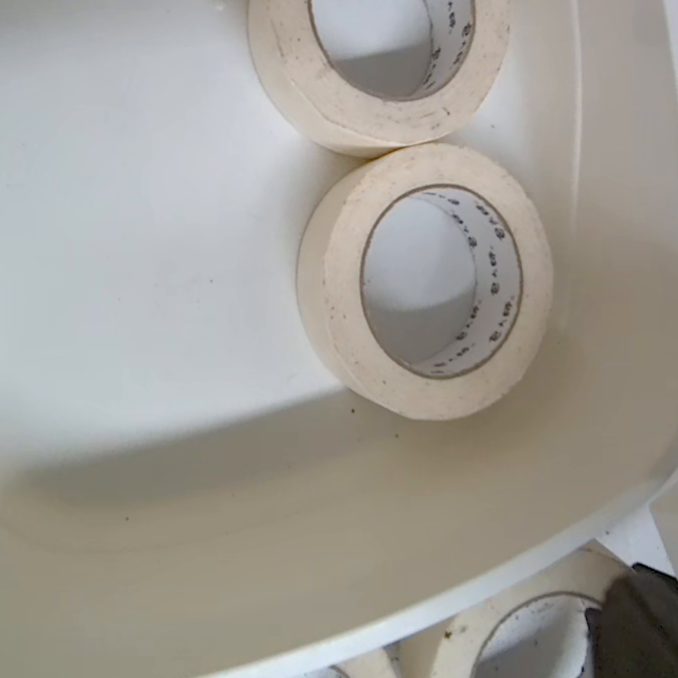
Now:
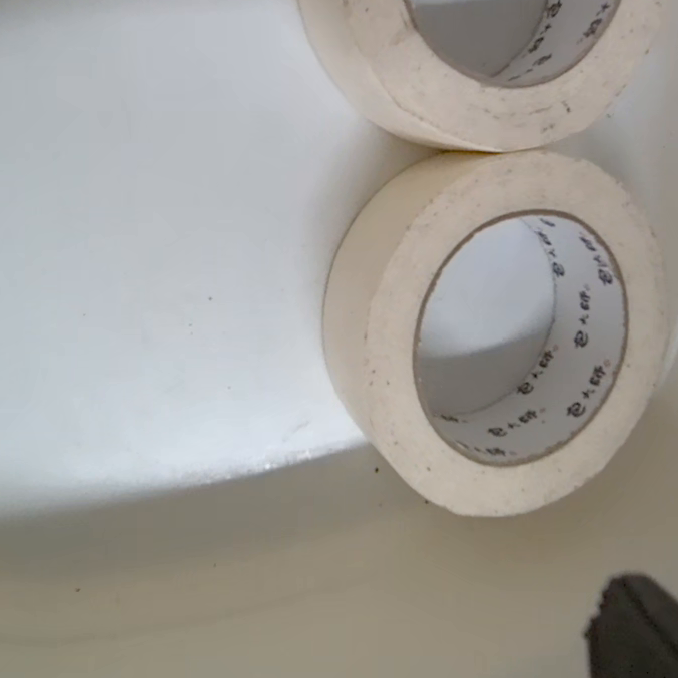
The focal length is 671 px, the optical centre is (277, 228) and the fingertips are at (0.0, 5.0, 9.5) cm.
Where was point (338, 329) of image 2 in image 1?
[306, 290]
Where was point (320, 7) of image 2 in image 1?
[267, 62]
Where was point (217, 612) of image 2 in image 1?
[237, 525]
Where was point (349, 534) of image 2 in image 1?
[337, 459]
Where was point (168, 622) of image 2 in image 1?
[199, 535]
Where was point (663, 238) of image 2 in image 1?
[536, 201]
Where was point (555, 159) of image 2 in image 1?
[445, 148]
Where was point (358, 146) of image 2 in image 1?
[307, 161]
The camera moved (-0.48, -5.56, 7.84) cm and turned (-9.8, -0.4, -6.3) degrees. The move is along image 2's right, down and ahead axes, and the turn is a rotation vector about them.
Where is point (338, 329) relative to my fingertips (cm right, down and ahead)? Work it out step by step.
Match in image 1: (306, 290)
Lens distortion: small
Without the rotation = (306, 290) rotated by (9.8, 0.4, 6.3) degrees = (310, 178)
Shift in y = 178 - 329 = -151 px
Pixels from centre = 178 - 228 = -50 px
Depth = (focal length * move down - pixels from centre * move ahead) / shift = (671 * (-5.56) - (-50) * 7.84) / (-151) = (-3730.76 - (-392)) / (-151) = -3338.76 / (-151) = 22.1 cm
Right of the camera: about 2.0 cm
Down from the camera: about 3.1 cm
From the fingertips = (right, down, depth) - fingertips = (2.0, 3.1, 22.1) - (0.0, 5.0, 9.5) = (2.0, -1.9, 12.6) cm
If I closed now, would that point be between the fingertips? no
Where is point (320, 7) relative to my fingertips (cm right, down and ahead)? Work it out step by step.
Match in image 1: (267, 62)
Lens distortion: small
Without the rotation = (267, 62) rotated by (9.8, 0.4, 6.3) degrees = (297, -66)
Shift in y = -66 - 7 = -73 px
Pixels from centre = -66 - 228 = -294 px
Depth = (focal length * move down - pixels from centre * move ahead) / shift = (671 * (-5.56) - (-294) * 7.84) / (-73) = (-3730.76 - (-2304.96)) / (-73) = -1425.8 / (-73) = 19.5 cm
Right of the camera: about 1.3 cm
Down from the camera: about -6.1 cm
From the fingertips = (right, down, depth) - fingertips = (1.3, -6.1, 19.5) - (0.0, 5.0, 9.5) = (1.3, -11.1, 10.0) cm
If I closed now, would that point be between the fingertips? no
